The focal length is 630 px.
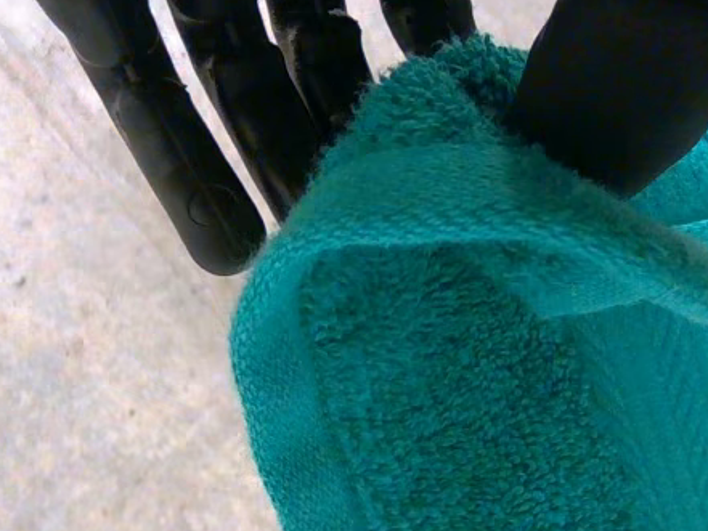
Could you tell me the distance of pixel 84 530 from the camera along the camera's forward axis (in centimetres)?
60.9

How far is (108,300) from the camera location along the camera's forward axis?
2.199ft

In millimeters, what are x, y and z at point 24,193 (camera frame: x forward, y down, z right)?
(672, -75, -340)

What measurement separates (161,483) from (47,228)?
0.287m

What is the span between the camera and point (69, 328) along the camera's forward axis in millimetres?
652

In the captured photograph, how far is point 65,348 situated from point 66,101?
273mm

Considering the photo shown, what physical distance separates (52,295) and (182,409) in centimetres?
17.4

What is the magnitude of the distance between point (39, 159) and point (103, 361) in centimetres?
22.7

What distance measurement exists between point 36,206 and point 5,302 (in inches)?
4.11

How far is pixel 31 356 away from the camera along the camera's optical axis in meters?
0.634

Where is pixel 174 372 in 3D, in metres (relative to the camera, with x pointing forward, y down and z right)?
(0.671, 0.113, -0.187)

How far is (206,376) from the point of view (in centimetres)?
68.1

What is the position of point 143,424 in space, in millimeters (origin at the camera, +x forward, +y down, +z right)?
(650, 161, -211)

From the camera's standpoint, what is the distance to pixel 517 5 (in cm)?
96.9

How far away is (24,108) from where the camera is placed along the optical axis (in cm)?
69.4

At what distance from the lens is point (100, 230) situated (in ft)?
2.252

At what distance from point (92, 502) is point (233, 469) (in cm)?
13.5

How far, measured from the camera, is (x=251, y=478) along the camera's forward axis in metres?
0.668
